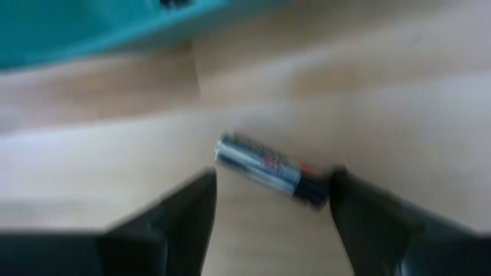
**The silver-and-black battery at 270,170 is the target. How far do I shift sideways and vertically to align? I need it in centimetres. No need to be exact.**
left 0 and up 1

